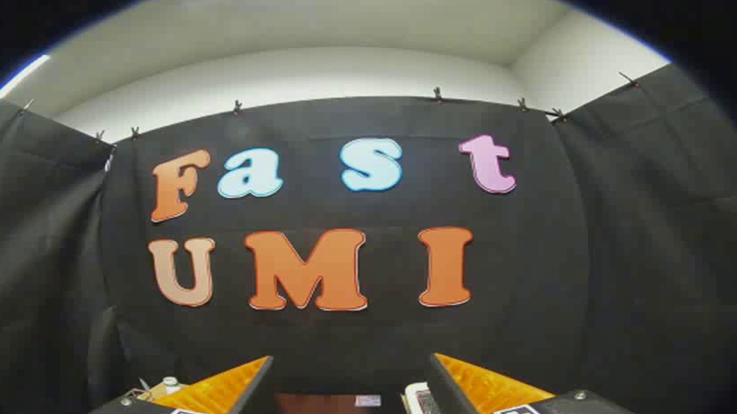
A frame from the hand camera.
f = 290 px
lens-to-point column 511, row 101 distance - 147.2 cm
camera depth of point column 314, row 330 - 83.0 cm
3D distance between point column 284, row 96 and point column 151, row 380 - 161.7 cm
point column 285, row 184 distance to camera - 93.8 cm
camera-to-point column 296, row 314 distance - 84.3 cm
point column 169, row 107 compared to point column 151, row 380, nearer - Point column 151, row 380
